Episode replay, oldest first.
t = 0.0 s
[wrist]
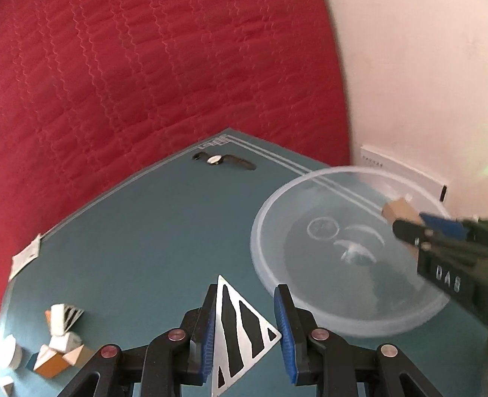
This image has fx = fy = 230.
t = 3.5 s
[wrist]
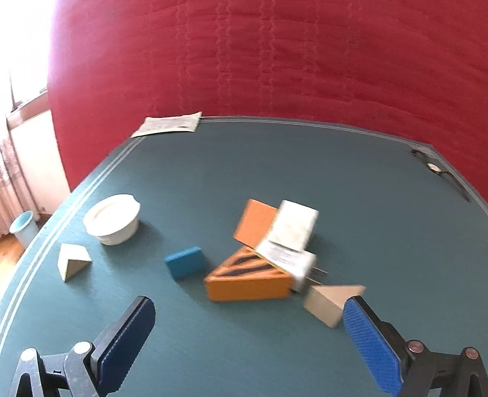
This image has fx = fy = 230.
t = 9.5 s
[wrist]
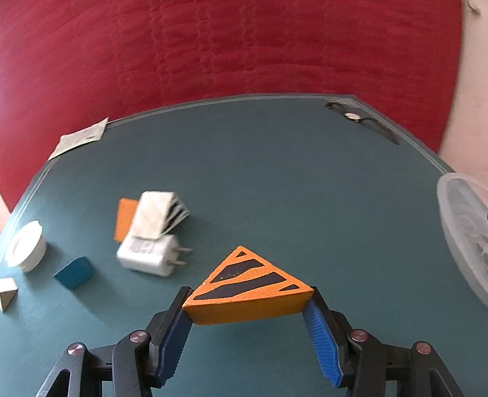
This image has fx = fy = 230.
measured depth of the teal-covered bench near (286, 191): 23.6 centimetres.
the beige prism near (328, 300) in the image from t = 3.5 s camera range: 13.0 centimetres.
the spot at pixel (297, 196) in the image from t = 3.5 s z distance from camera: 26.9 centimetres.
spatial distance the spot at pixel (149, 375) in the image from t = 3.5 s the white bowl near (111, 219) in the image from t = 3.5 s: 15.5 centimetres.
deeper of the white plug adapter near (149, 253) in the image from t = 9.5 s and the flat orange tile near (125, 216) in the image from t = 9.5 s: The flat orange tile.
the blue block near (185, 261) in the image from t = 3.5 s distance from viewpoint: 16.8 centimetres.
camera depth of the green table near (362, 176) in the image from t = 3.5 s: 31.2 centimetres.
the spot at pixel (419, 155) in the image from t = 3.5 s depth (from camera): 39.4 centimetres.
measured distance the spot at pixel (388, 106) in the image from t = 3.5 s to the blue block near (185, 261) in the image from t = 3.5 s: 58.3 centimetres.
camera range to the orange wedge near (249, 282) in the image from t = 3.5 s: 14.7 centimetres.
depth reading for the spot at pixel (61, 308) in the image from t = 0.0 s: 19.6 centimetres.
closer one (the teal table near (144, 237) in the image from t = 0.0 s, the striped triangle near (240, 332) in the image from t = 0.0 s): The striped triangle.
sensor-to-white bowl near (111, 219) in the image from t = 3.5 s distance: 20.8 centimetres.
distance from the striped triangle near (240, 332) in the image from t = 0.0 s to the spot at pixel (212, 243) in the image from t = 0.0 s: 20.4 centimetres.
